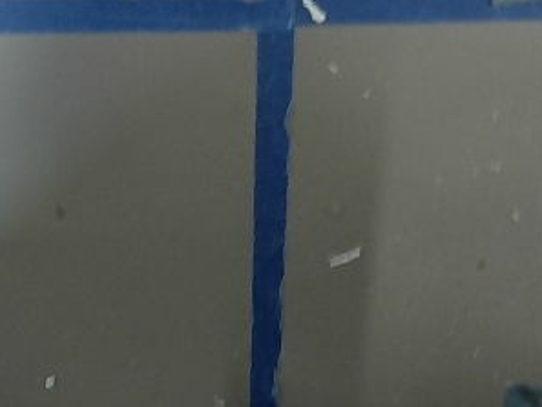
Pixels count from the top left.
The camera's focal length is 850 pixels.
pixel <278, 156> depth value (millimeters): 244
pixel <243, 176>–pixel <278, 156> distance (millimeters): 12
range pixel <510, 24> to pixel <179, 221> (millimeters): 106
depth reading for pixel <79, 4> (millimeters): 217
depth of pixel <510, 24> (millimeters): 229
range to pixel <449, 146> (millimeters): 246
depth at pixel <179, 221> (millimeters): 252
